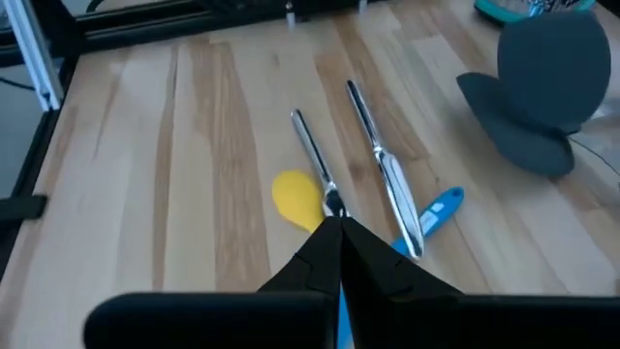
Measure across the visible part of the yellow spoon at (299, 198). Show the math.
True size: about 4.3 cm
Opposite edges: (282, 216), (315, 183)
Size in pixels = sqrt((315 - 282)^2 + (216 - 183)^2) = 47 px
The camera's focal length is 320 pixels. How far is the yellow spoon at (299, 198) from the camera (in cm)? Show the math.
Depth = focal length * true size / size in pixels = 320 * 4.3 / 47 = 29.3 cm
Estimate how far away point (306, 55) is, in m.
0.410
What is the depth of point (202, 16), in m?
0.449
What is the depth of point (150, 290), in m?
0.259
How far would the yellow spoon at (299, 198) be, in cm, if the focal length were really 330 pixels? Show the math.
Depth = focal length * true size / size in pixels = 330 * 4.3 / 47 = 30.2 cm
